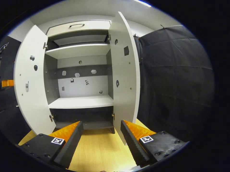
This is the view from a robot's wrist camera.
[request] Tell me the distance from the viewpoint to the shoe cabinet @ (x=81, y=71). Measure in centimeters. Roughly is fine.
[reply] 62
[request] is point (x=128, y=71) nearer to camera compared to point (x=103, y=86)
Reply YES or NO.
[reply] YES
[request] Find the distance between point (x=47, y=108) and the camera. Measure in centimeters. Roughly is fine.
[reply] 33
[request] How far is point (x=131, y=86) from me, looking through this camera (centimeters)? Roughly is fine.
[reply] 26
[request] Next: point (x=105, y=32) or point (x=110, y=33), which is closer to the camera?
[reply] point (x=110, y=33)
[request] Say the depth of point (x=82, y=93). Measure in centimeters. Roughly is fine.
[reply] 64
